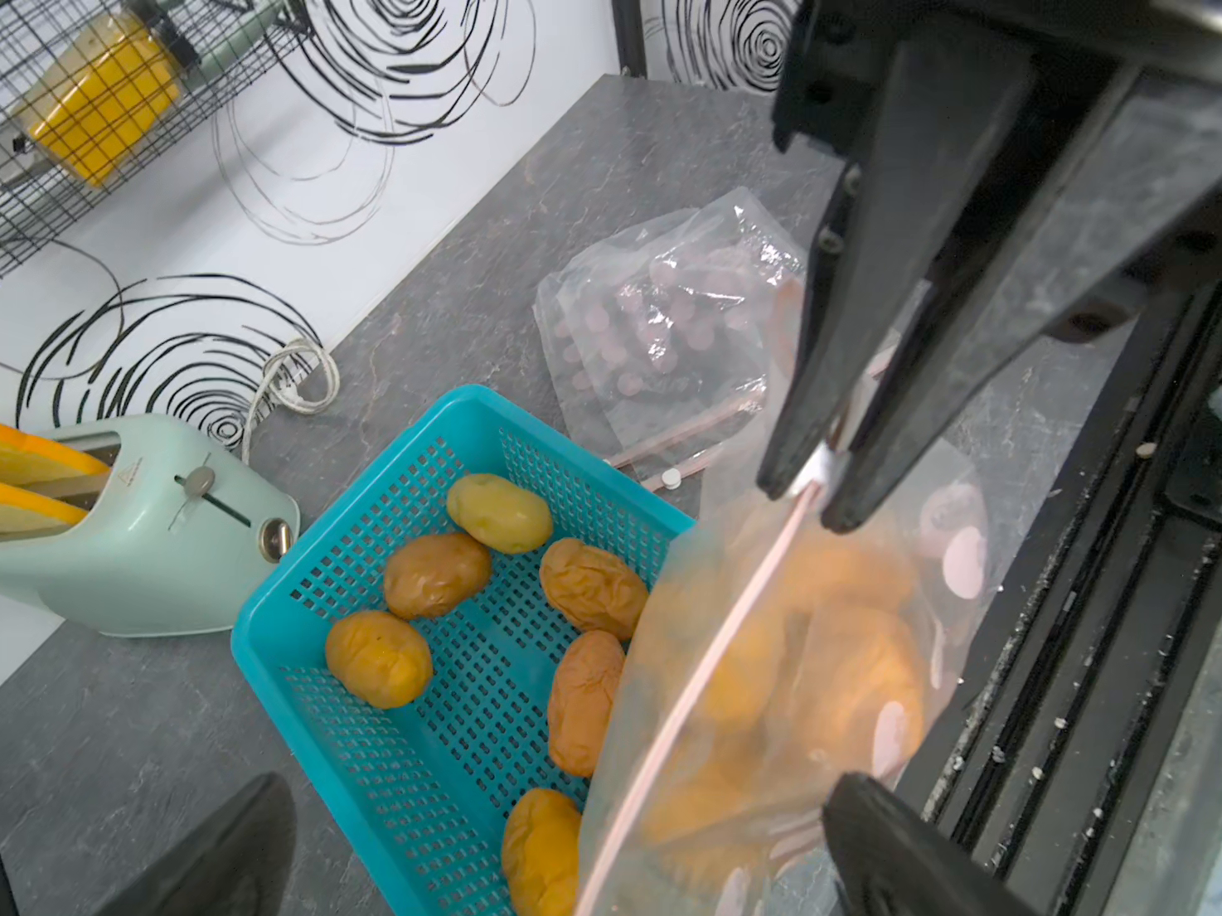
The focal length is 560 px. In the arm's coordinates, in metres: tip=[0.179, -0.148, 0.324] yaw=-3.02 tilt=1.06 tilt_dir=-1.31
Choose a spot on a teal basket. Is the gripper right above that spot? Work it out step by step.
Teal basket: at (419, 775)
Spot straight below the gripper: (677, 871)
Offset right in the image ≈ -0.175 m
Offset up in the image ≈ 0.055 m
Image right, in the arm's axes = (cos(yaw), sin(yaw)) = (cos(-3.02), sin(-3.02)) = (-0.993, -0.121)
Image up, in the arm's axes = (-sin(yaw), cos(yaw)) = (0.121, -0.993)
Move = offset right × image right + offset up × image up = -0.175 × (-0.993, -0.121) + 0.055 × (0.121, -0.993) = (0.180, -0.033) m
New position = tip + move = (0.179, -0.148) + (0.180, -0.033) = (0.359, -0.181) m
Distance to move = √(0.180² + (-0.033)²) = 0.183 m
Lined up (within 0.02 m)? 0.183 ≥ 0.02, so no
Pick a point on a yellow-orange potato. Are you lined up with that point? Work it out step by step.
Yellow-orange potato: at (441, 568)
Spot straight below the gripper: (677, 871)
Offset right in the image ≈ -0.159 m
Offset up in the image ≈ 0.190 m
Image right, in the arm's axes = (cos(yaw), sin(yaw)) = (cos(-3.02), sin(-3.02)) = (-0.993, -0.121)
Image up, in the arm's axes = (-sin(yaw), cos(yaw)) = (0.121, -0.993)
Move = offset right × image right + offset up × image up = -0.159 × (-0.993, -0.121) + 0.190 × (0.121, -0.993) = (0.181, -0.169) m
New position = tip + move = (0.179, -0.148) + (0.181, -0.169) = (0.360, -0.317) m
Distance to move = √(0.181² + (-0.169)²) = 0.248 m
Lined up (within 0.02 m)? 0.248 ≥ 0.02, so no
